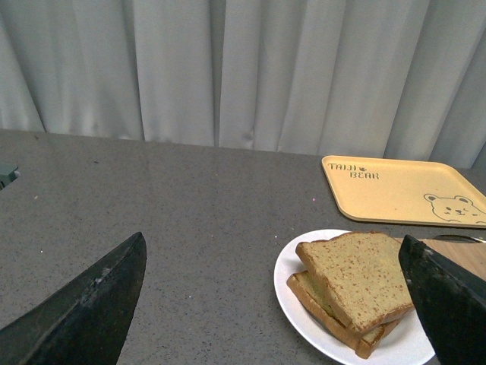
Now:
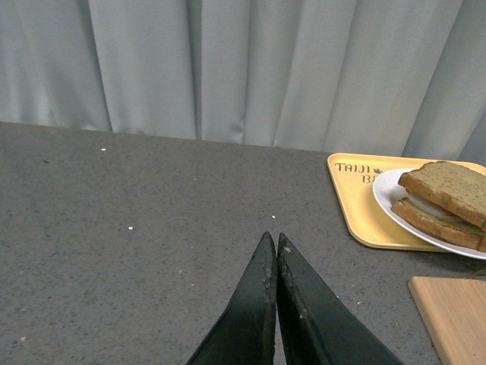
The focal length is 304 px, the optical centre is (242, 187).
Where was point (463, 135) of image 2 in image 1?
[431, 140]
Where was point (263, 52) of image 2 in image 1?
[269, 76]
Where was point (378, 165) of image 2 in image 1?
[363, 164]
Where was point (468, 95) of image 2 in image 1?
[431, 107]
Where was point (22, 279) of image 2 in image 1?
[97, 239]
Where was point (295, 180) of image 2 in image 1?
[296, 176]
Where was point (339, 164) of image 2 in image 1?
[331, 164]
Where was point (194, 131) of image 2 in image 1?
[213, 139]
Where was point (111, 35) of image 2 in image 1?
[150, 64]
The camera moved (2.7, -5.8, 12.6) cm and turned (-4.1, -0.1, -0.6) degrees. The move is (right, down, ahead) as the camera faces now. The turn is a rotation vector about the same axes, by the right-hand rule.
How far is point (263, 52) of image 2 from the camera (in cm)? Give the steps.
In image 1: (269, 76)
Lens distortion: small
Corrected for the turn = (269, 76) rotated by (4.1, 0.1, 0.6) degrees = (272, 51)
Shift in x = 272 − 263 = 9 px, too small to triangulate
Estimated depth ≈ 50.2 cm
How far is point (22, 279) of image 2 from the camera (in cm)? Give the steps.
In image 1: (97, 239)
Lens distortion: small
Corrected for the turn = (97, 239) rotated by (4.1, 0.1, 0.6) degrees = (99, 215)
Shift in x = 99 − 22 = 77 px
Pixels from centre = 99 − 242 = -143 px
Depth = (focal length × move right − pixels from centre × move ahead) ÷ shift = (304 × 2.7 − (-143) × 12.6) ÷ 77 = (820.8 − (-1801.8)) ÷ 77 = 2622.6 ÷ 77 = 34.1 cm
